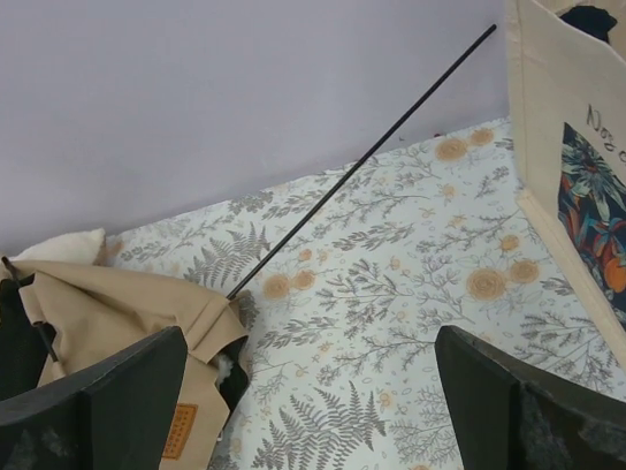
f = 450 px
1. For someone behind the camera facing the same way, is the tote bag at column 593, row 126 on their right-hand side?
Yes.
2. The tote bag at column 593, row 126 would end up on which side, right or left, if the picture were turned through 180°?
Left.
